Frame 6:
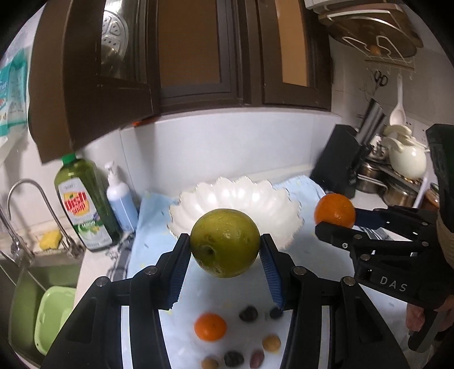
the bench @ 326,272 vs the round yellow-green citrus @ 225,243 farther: The bench.
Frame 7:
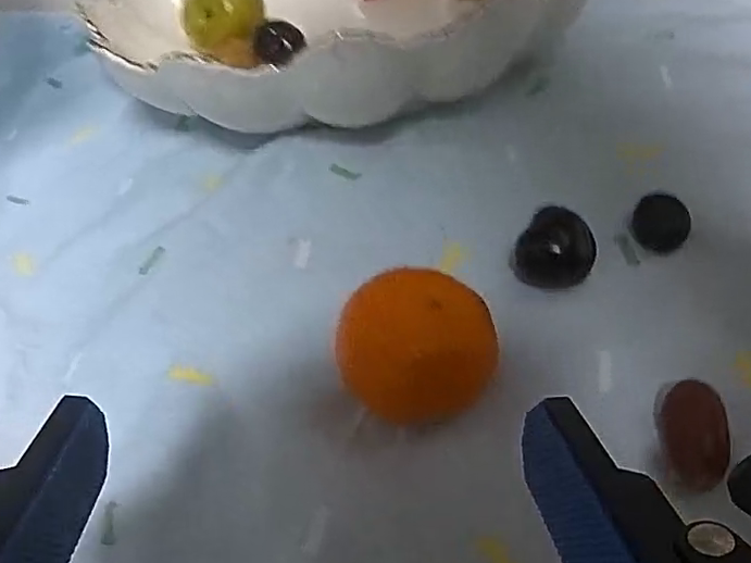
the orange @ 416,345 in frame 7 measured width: 4 cm.
